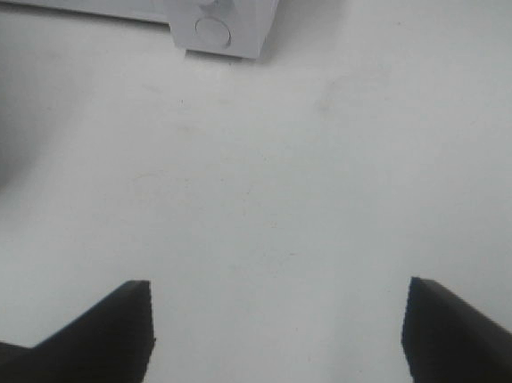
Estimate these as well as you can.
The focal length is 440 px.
**Question:** which direction should the robot hand go, and how much, to face the round button at column 212, row 31 straight on
Use centimetres. No need to be exact. Positive means right and up.
**Answer:** [-6, 7]

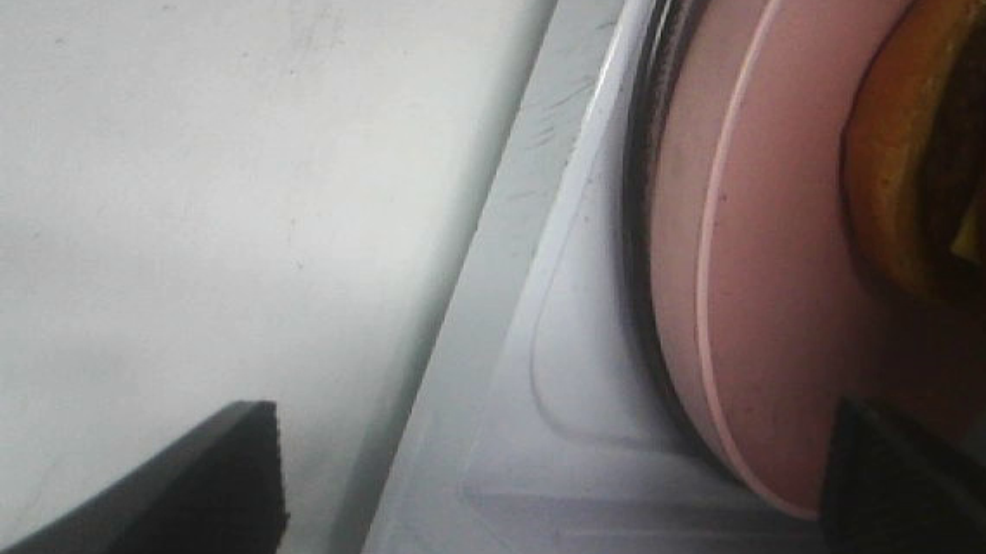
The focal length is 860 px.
**Question:** which direction should the robot hand go, and how much, to face the burger straight on
Use centimetres. No need to be exact. Count right and up as positive.
**Answer:** [12, 1]

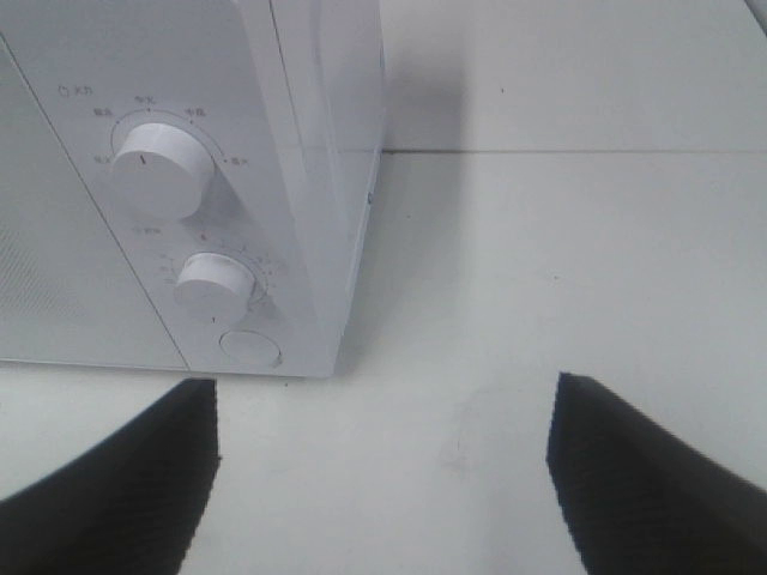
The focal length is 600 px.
**Question:** which direction should the robot hand go, and how much, to face the microwave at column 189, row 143 straight on
Use centimetres. No need to be exact. Positive means right and up.
**Answer:** [-8, 3]

